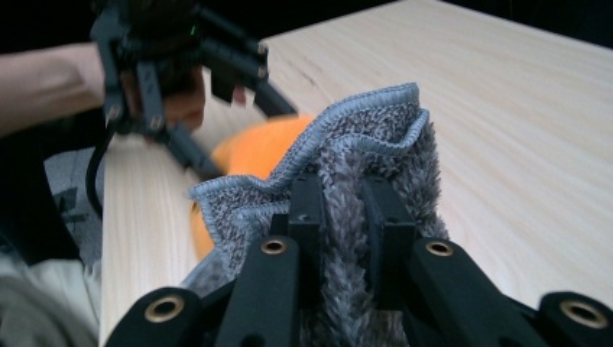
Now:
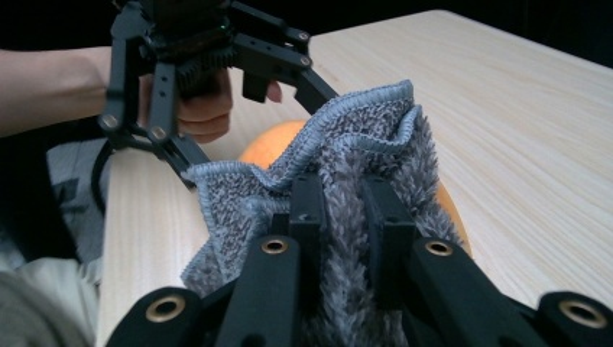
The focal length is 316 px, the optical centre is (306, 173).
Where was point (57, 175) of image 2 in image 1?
[55, 186]
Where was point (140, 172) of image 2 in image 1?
[133, 168]
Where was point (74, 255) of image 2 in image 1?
[78, 257]
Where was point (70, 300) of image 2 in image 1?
[77, 300]
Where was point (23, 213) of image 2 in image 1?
[24, 220]
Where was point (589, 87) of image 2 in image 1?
[566, 62]
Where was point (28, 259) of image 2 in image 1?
[31, 262]
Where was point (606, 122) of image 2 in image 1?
[582, 95]
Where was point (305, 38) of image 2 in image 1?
moved
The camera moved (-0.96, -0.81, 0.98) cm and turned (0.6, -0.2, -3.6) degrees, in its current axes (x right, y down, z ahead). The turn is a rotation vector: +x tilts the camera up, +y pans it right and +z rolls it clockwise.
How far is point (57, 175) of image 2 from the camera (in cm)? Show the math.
Same point in image 1: (55, 186)
Lens distortion: small
With the camera's turn undone = (55, 186) rotated by (-0.6, 0.2, 3.6) degrees = (56, 174)
Disparity in x = 56 - 57 = -1 px, too small to triangulate
Estimated depth: about 139.3 cm
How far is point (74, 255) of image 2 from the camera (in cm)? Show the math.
Same point in image 1: (78, 257)
Lens distortion: small
With the camera's turn undone = (78, 257) rotated by (-0.6, 0.2, 3.6) degrees = (74, 246)
Disparity in y = 246 - 255 = -9 px, too small to triangulate
Estimated depth: about 45.6 cm
